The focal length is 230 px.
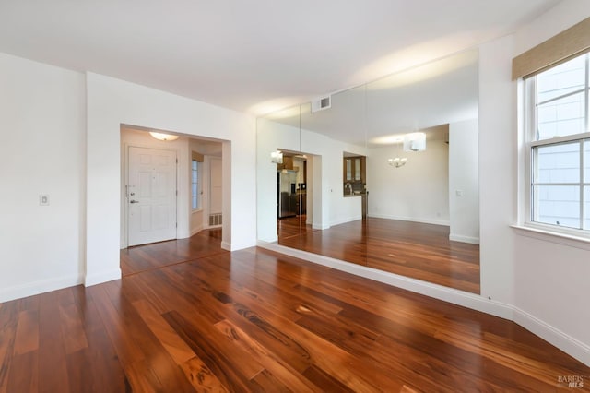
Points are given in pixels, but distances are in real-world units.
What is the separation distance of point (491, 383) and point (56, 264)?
433 cm

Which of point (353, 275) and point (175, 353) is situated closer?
point (175, 353)

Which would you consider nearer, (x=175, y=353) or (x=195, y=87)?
(x=175, y=353)

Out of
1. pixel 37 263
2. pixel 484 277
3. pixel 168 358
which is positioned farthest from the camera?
pixel 37 263

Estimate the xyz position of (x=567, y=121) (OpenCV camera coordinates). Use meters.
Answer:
(2.12, -0.59, 1.77)

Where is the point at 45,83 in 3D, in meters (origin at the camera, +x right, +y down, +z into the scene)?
(-2.95, -1.34, 2.69)

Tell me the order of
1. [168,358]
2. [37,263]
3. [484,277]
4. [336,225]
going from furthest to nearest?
1. [336,225]
2. [37,263]
3. [484,277]
4. [168,358]

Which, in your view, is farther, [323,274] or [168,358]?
[323,274]

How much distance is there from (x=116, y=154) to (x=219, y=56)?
6.27ft

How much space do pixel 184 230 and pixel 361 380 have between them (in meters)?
5.01

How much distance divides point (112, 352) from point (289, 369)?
51.7 inches

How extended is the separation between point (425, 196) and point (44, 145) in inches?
188

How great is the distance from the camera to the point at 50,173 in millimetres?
2719

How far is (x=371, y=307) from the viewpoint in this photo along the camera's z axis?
7.56 feet

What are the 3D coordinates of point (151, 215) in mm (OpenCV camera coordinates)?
(-3107, 410, 4930)

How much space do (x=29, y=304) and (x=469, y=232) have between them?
478 cm

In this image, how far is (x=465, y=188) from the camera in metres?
2.54

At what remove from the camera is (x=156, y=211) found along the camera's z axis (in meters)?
4.99

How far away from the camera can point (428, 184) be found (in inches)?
119

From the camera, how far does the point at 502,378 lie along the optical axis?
1.42 meters

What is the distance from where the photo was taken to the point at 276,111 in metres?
4.38

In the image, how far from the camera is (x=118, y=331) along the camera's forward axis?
191 cm

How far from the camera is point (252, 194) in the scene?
4668 mm
